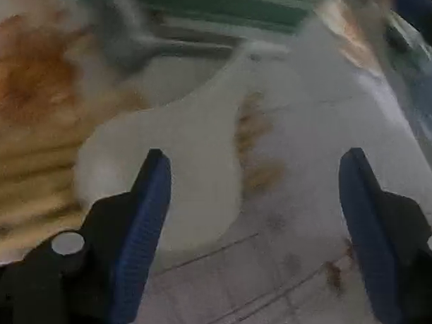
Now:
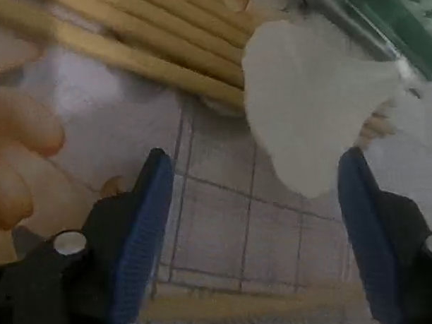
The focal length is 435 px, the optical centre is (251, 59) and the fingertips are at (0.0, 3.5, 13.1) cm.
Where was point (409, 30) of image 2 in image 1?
[250, 9]
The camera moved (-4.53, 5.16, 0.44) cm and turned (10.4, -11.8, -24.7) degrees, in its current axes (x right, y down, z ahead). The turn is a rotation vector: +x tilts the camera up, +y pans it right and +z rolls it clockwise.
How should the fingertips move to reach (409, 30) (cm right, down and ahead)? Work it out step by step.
In image 1: (250, 9)
Lens distortion: small
Corrected for the turn = (250, 9) rotated by (-10.4, 11.8, 24.7) degrees = (343, 109)
Shift in y = 109 − 30 = 79 px
Pixels from centre = 109 − 59 = 50 px
Depth = (focal length × move down − pixels from centre × move ahead) ÷ shift = (435 × 5.16 − 50 × 0.44) ÷ 79 = (2244.6 − 22) ÷ 79 = 2222.6 ÷ 79 = 28.1 cm
Right of the camera ≈ 10.8 cm
Down from the camera ≈ -2.0 cm
From the fingertips = (right, down, depth) − fingertips = (10.8, -2.0, 28.1) − (0.0, 3.5, 13.1) = (10.8, -5.5, 15.0) cm
If I closed now, would that point be between the fingertips? no
